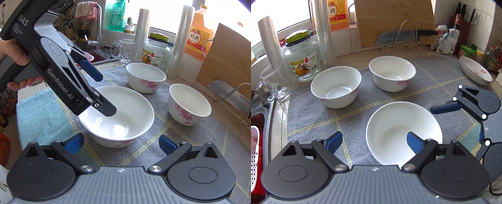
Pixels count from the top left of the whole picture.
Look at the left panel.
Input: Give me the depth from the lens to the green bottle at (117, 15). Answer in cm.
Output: roughly 55.8 cm
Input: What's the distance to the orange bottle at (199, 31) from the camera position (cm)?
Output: roughly 29.3 cm
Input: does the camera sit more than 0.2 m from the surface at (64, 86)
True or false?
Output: false
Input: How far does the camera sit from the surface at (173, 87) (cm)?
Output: roughly 24.9 cm
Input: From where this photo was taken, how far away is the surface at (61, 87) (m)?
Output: roughly 0.085 m
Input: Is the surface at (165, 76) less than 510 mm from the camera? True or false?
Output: true
